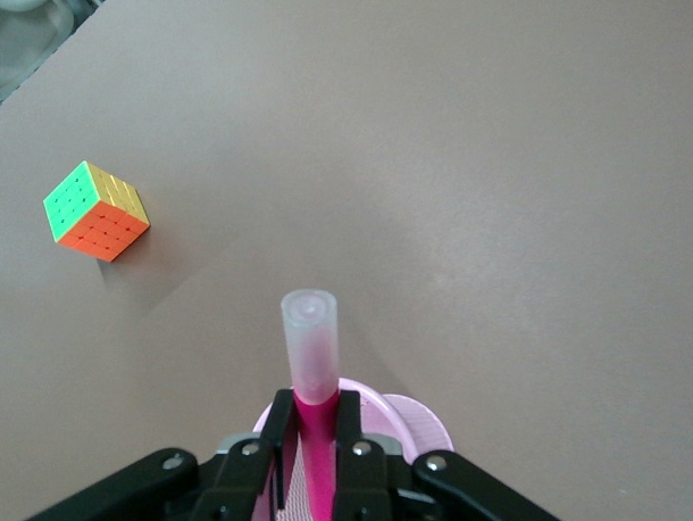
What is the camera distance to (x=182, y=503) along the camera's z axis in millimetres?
105

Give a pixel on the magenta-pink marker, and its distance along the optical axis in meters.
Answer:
[317, 452], 0.151 meters

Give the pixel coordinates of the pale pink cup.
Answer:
(420, 420)

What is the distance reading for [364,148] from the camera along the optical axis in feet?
1.202

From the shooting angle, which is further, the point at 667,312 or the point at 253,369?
the point at 253,369

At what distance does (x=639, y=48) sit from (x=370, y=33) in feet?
0.700

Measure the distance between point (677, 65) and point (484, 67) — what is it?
124 mm

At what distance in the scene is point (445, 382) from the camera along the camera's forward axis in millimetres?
283

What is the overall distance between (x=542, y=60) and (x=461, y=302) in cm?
19.0

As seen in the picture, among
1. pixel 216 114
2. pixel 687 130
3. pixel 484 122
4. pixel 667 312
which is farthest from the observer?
pixel 216 114

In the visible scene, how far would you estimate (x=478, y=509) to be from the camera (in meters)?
0.092

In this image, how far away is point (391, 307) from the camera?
0.313m

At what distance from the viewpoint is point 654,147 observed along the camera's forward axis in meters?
0.276

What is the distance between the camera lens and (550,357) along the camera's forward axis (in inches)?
10.36

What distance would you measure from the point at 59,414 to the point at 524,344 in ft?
1.374

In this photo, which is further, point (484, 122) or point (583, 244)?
point (484, 122)

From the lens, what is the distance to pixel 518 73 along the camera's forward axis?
331mm

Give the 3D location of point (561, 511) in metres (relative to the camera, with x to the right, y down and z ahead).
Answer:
(0.118, 0.137, 0.237)

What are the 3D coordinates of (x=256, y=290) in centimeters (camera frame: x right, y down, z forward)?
(-7.5, 2.5, 36.5)
